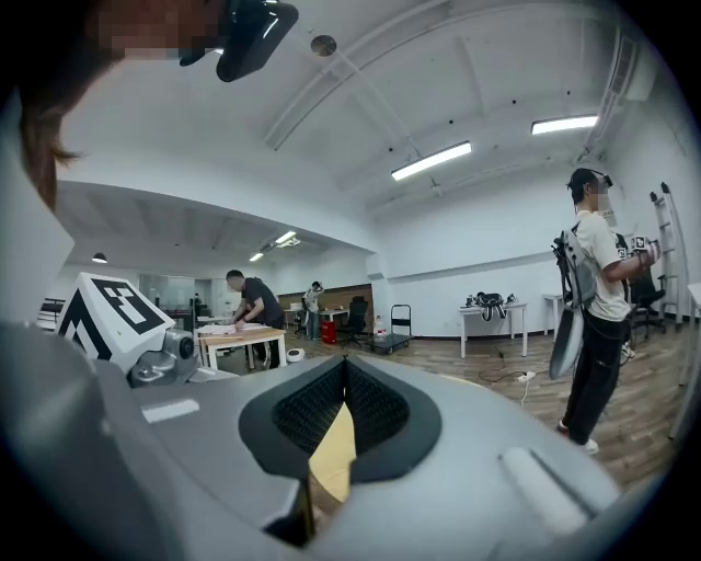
The range from the camera to the surface at [278, 226] is 2.02 metres.
The distance from the camera to the surface at [379, 180] is 2.68 metres.
Of the surface at [211, 249] and the surface at [322, 347], the one sitting further away is the surface at [211, 249].
Judging by eye, the surface at [440, 185] is 2.53 metres from the camera.
Looking at the surface at [420, 366] and the surface at [230, 296], the one further back is the surface at [230, 296].
